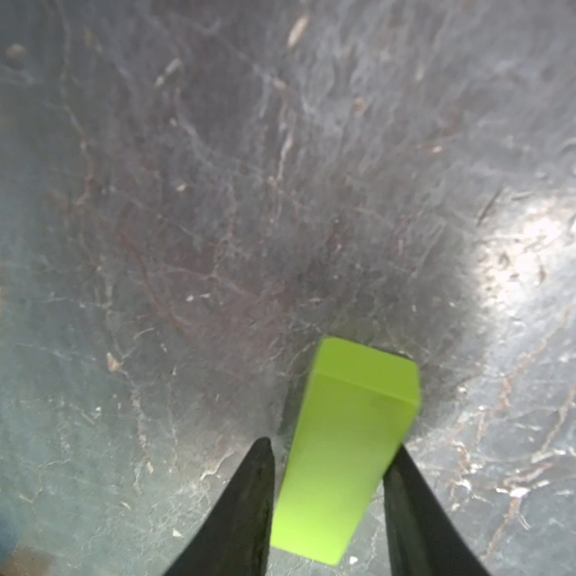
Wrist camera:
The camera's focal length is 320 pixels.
Q: What's the distance to the green block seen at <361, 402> from the camera position? A rough figure will do. Spell it out.
A: three inches
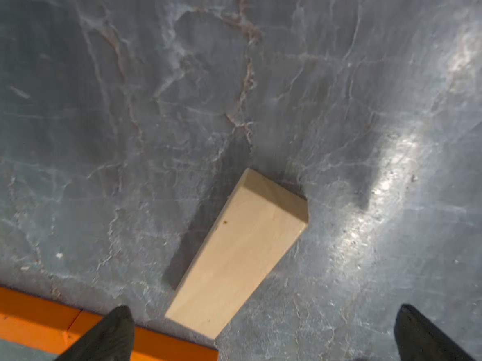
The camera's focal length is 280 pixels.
Q: What's the distance to the plain tan wooden block seen at <262, 220> from the camera position? A rough figure will do. Spell it out.
A: four inches
